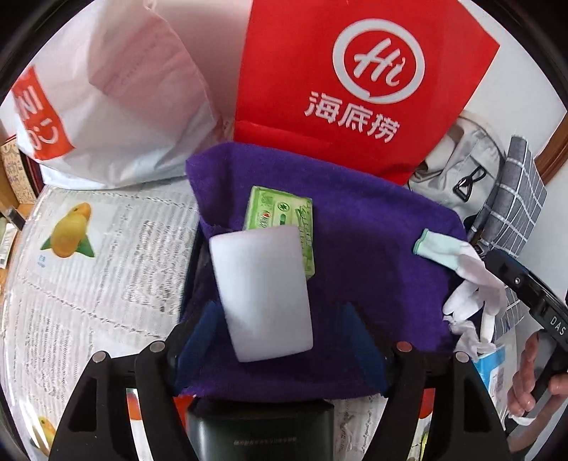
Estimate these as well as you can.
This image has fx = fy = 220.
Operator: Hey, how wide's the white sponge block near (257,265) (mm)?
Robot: Best guess: 48 mm.
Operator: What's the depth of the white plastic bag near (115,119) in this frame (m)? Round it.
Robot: The camera is 0.10 m from the white plastic bag near (115,119).
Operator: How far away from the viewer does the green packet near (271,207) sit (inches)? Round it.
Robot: Roughly 7 in.
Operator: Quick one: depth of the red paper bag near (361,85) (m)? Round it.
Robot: The depth is 0.14 m.
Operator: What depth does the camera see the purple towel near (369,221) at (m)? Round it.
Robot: Approximately 0.23 m.
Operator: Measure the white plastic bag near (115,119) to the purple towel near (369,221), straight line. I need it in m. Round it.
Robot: Straight line: 0.26 m.
